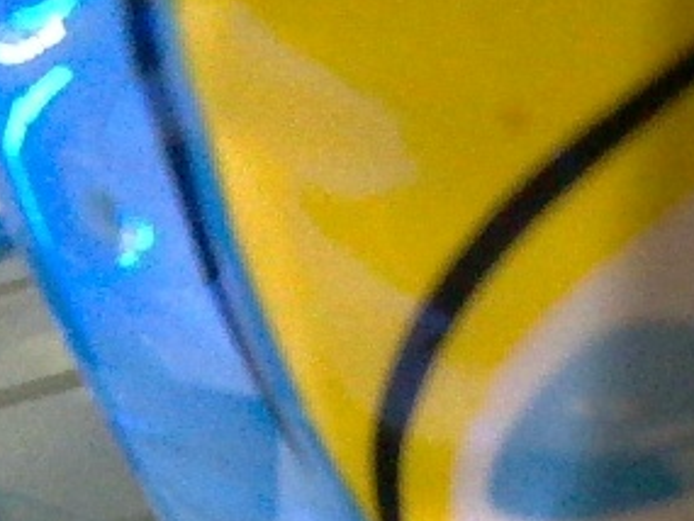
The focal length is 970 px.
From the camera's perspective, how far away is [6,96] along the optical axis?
0.07m

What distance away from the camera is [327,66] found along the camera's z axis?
0.06m

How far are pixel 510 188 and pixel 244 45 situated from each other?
0.02m

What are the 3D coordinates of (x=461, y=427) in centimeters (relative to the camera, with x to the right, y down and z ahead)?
(0.7, 1.0, 5.8)

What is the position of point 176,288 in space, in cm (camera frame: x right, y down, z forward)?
(-1.1, 0.2, 6.4)

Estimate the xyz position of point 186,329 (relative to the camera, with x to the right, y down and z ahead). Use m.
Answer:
(-0.010, 0.005, 0.065)

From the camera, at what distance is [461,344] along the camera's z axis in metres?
0.06

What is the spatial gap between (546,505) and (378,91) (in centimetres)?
2.6

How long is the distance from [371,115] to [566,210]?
1.2 cm

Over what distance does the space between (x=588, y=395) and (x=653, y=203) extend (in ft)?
0.04

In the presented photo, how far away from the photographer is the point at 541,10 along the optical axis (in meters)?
0.05

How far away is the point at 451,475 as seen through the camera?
5.9cm

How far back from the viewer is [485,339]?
0.06 metres

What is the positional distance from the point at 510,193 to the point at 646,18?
12 mm

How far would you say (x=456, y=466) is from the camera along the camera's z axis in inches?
2.31

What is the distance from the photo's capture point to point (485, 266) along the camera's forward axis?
0.06 m

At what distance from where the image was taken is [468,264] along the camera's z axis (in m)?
0.06

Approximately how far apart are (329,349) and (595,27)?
0.02 metres
